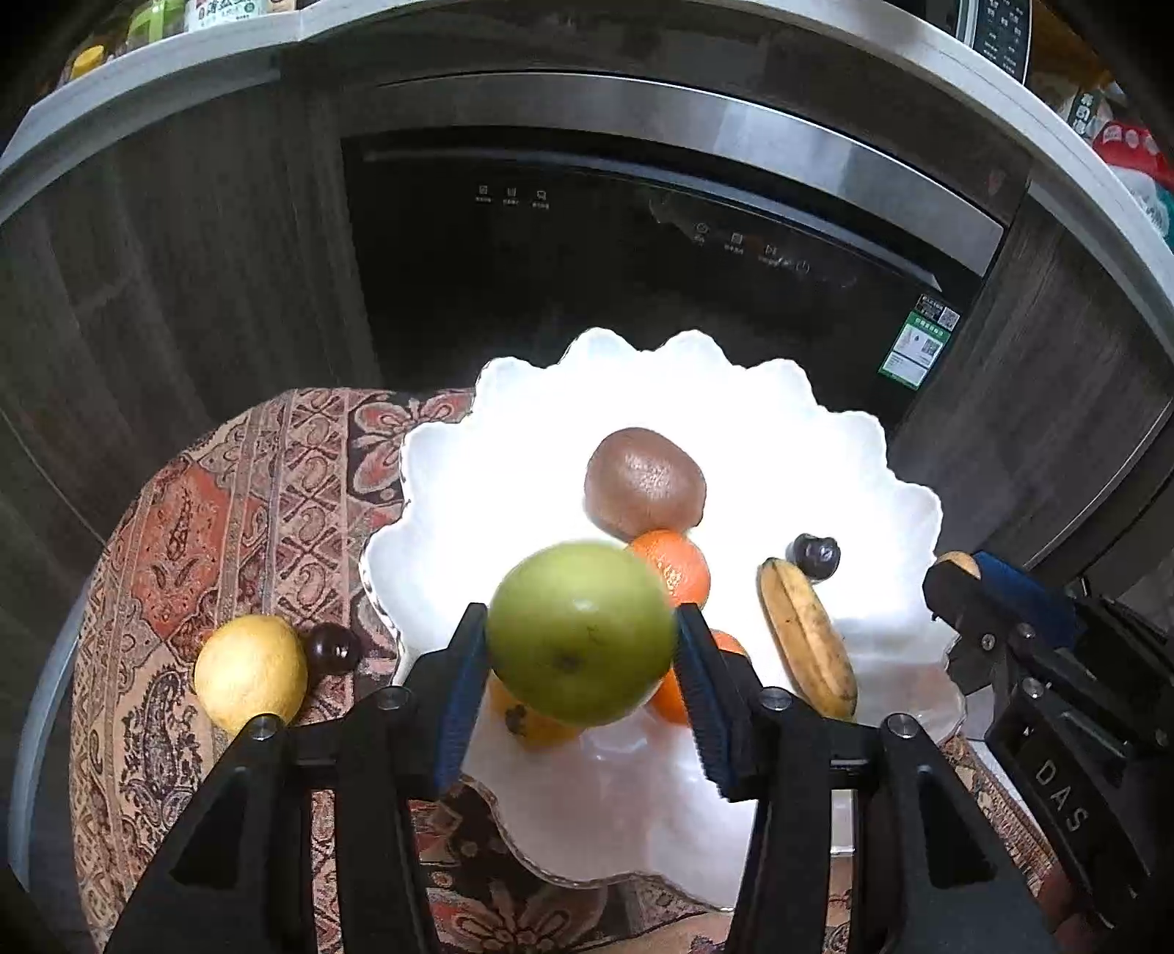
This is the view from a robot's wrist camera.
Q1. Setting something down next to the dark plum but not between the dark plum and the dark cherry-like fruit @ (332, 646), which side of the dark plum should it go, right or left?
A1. right

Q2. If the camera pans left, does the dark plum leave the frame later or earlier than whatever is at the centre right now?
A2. earlier

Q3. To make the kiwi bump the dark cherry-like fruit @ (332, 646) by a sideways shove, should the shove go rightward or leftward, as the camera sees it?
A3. leftward

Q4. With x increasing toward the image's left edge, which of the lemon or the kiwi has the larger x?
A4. the lemon

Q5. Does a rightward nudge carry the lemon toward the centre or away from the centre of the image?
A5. toward the centre

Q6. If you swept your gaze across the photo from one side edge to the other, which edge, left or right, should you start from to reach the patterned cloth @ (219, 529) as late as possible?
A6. right

